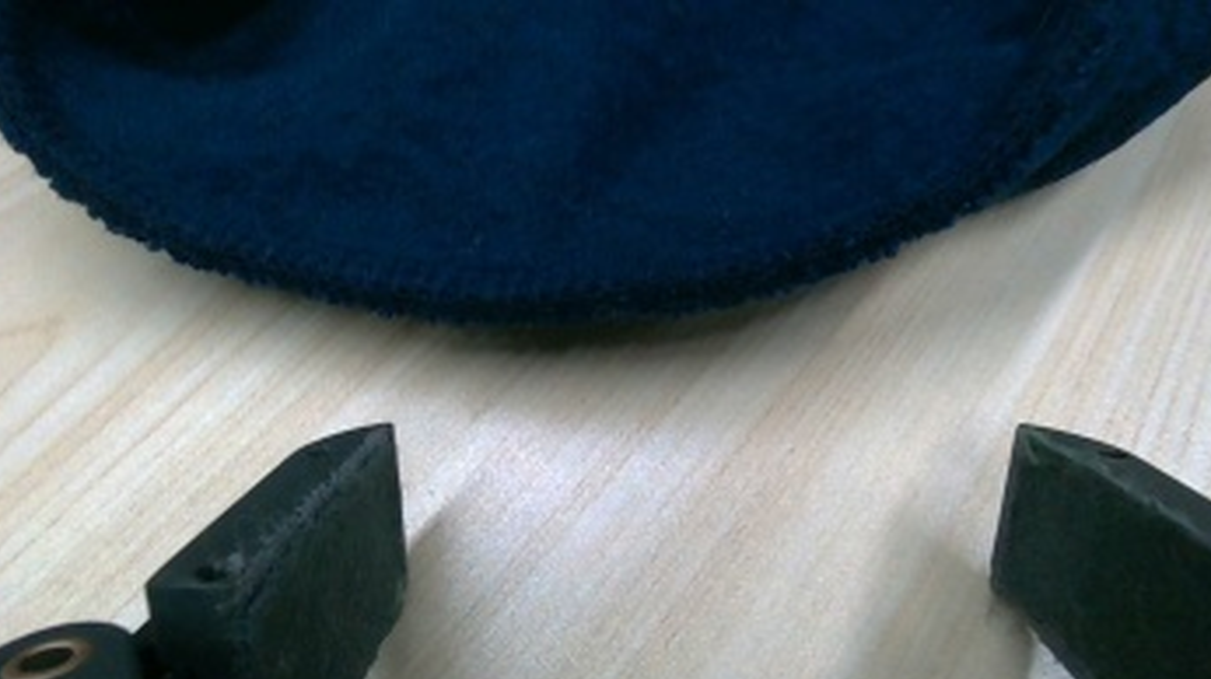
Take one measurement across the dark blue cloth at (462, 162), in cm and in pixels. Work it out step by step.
True size ≈ 16.9 cm
Edge pixels: (36, 162), (1086, 162)
Size in the image = 1086 − 36 = 1050 px
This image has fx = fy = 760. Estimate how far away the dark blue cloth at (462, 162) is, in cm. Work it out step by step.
Depth = focal length × true size / size in the image = 760 × 16.9 / 1050 = 12.2 cm
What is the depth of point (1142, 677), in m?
0.07
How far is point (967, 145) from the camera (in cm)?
11.7
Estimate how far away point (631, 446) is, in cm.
11.4
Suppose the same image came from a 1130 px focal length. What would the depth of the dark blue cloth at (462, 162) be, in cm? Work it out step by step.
Depth = focal length × true size / size in the image = 1130 × 16.9 / 1050 = 18.2 cm
